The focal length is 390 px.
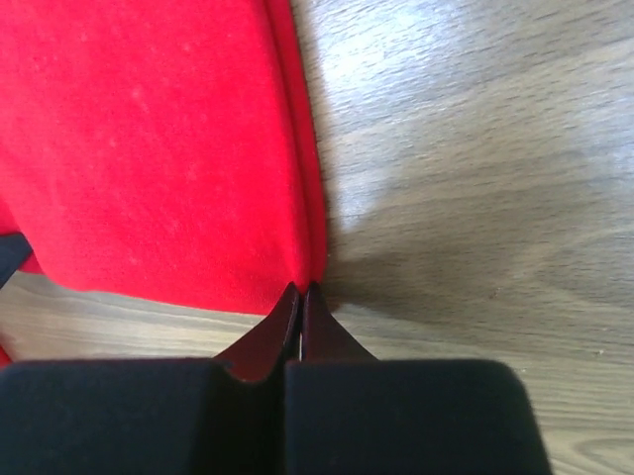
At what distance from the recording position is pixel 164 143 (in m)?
0.143

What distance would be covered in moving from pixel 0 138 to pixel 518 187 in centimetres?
23.3

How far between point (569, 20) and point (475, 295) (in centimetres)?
7.6

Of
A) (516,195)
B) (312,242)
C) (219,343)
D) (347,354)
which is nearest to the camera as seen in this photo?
(347,354)

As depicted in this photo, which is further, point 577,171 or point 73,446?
point 577,171

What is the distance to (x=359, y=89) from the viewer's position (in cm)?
11.1

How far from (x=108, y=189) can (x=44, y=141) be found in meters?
0.041

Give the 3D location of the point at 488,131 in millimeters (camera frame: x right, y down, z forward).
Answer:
(44, -28, 100)

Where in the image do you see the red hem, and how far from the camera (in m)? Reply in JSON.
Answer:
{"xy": [149, 140], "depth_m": 0.146}

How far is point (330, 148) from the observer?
0.405 feet

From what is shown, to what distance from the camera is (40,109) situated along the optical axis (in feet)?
0.549

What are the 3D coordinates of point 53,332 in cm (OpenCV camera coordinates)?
(-22.2, 7.7, 32.2)

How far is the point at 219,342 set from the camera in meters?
0.206

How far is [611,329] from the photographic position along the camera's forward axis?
107 mm

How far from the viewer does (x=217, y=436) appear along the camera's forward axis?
0.132 feet

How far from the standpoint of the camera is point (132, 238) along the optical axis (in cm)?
17.7

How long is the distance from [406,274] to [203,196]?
3.13 inches

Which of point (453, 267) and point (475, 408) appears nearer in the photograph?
point (475, 408)
